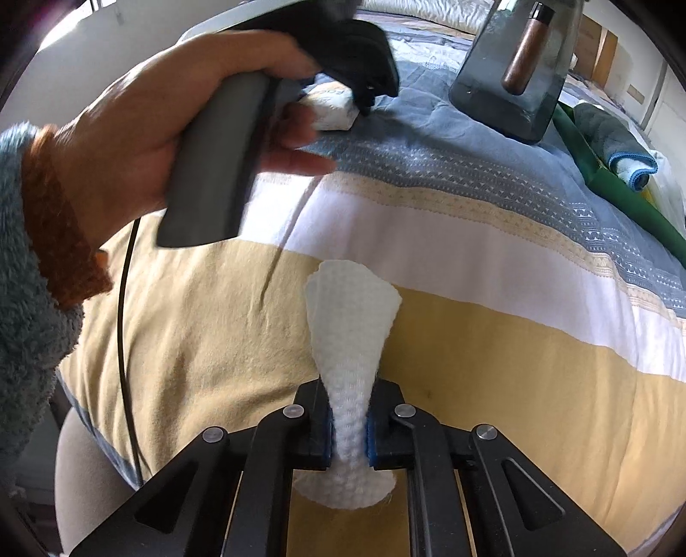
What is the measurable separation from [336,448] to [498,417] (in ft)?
0.28

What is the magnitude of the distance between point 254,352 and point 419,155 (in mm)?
182

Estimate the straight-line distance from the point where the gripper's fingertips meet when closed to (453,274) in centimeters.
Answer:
7.4

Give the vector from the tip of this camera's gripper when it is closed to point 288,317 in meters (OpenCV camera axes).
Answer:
(-0.031, -0.024, 0.004)

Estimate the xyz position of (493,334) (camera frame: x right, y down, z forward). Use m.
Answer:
(0.075, 0.021, 0.122)

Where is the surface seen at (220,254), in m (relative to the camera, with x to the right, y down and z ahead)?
(-0.079, -0.024, 0.150)

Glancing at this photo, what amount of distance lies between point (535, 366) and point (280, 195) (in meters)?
0.18

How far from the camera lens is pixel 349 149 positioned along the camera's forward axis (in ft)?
0.60

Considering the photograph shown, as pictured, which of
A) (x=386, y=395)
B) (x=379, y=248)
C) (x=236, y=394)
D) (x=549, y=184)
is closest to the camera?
(x=386, y=395)

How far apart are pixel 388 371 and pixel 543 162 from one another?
257mm

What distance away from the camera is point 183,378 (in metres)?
0.12

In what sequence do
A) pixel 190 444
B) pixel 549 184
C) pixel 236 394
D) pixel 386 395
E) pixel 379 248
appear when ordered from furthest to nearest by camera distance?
pixel 549 184 > pixel 379 248 > pixel 236 394 > pixel 386 395 > pixel 190 444

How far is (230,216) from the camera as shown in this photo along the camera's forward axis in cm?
9.2

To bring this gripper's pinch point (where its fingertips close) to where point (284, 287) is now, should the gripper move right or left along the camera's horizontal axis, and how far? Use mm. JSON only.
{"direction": "left", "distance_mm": 35}

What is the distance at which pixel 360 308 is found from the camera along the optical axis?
9.7 centimetres

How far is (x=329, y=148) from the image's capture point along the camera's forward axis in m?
0.18

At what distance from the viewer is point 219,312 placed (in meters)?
0.14

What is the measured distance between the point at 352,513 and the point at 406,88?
0.39 m

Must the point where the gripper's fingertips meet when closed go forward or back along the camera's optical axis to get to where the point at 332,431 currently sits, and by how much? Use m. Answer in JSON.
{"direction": "back", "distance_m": 0.057}

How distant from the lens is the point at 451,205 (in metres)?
0.16

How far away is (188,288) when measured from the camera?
143 mm

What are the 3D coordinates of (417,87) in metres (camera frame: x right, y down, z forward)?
(0.089, -0.261, 0.254)

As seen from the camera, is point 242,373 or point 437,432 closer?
point 437,432

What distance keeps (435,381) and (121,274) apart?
9.19 inches

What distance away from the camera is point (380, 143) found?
0.19 metres

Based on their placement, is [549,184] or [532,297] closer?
[532,297]
